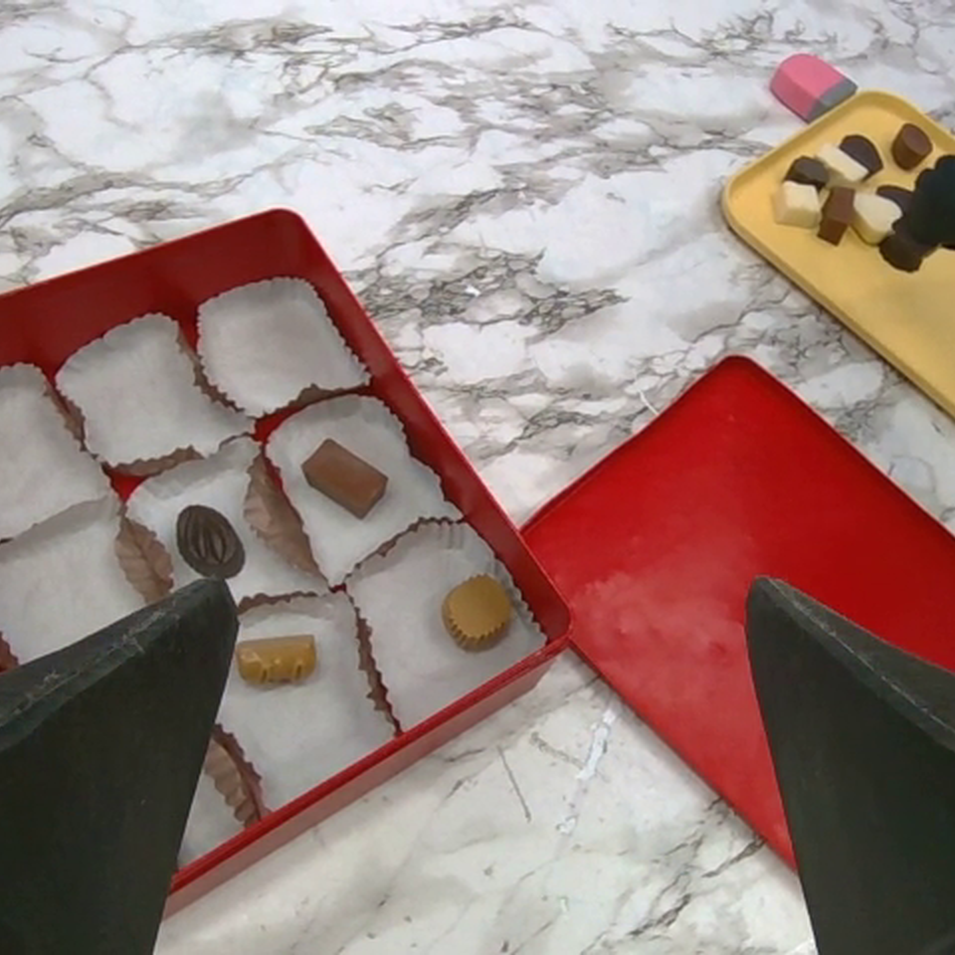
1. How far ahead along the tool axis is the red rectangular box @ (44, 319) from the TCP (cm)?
That'd be 22.1 centimetres.
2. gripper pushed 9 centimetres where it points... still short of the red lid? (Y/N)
Y
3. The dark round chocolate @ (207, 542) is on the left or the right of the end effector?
Going by the photo, left.
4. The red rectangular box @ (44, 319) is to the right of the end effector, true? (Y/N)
N
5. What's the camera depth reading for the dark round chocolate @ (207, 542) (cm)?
The camera is 37.5 centimetres from the dark round chocolate @ (207, 542).
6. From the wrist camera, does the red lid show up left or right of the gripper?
Pretty sure it's right.
